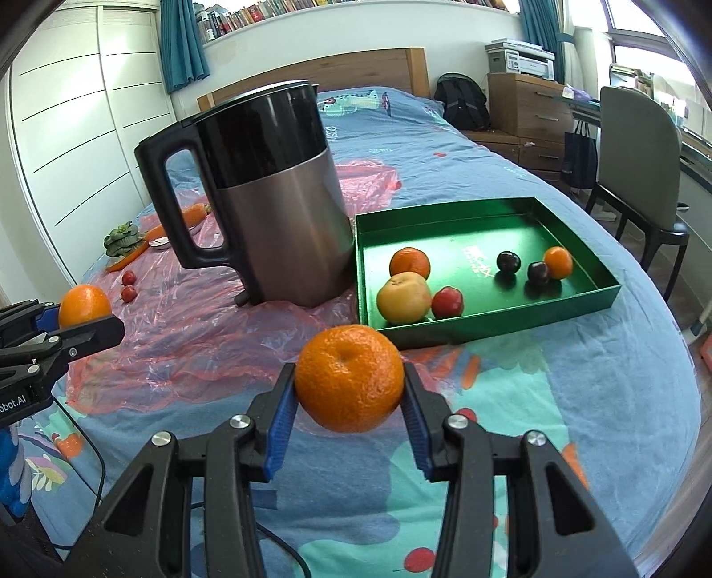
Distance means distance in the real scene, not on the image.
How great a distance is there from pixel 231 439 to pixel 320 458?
0.442 feet

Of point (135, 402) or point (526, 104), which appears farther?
point (526, 104)

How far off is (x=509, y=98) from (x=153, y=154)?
72.85 inches

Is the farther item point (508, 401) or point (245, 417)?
point (508, 401)

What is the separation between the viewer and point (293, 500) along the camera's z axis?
159mm

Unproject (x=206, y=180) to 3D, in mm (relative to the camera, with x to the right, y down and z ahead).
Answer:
(-136, -114, 221)

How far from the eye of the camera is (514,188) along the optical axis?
448mm

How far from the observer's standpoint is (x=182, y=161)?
3.718 ft

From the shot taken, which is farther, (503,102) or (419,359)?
(503,102)

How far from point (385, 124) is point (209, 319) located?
1.20 meters

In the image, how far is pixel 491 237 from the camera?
13.22 inches

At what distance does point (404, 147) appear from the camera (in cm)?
78.3

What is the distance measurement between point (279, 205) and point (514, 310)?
0.23 meters

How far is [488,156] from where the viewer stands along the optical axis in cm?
67.1

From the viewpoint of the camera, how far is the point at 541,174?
4.304 feet

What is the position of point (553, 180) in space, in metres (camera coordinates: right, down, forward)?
(1.375, -0.788, 1.313)

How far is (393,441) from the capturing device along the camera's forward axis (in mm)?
174

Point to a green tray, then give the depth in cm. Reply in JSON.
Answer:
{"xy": [574, 307], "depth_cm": 20.7}
